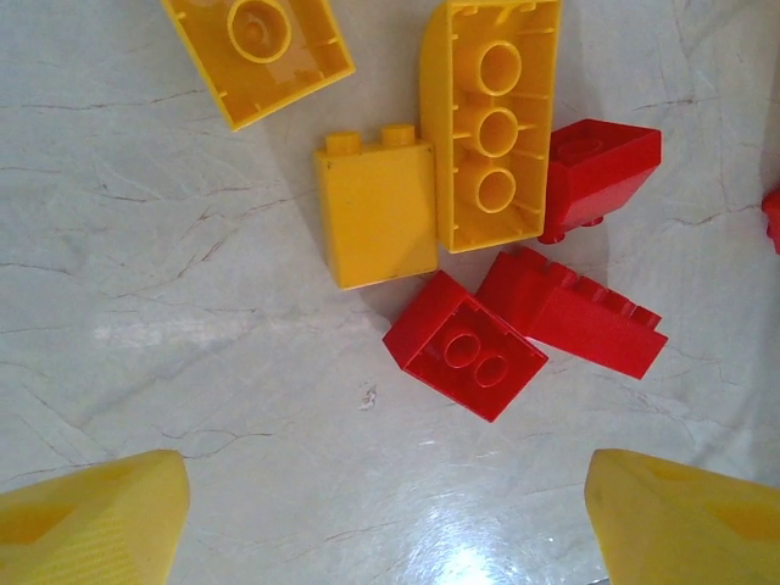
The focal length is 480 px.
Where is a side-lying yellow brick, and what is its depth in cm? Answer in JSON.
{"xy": [375, 219], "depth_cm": 13.4}
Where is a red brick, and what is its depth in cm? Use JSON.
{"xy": [597, 177], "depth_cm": 13.3}
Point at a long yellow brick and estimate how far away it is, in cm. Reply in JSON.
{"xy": [488, 122], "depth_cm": 13.0}
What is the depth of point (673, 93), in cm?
16.8
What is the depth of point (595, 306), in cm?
15.4
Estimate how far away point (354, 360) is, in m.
0.170
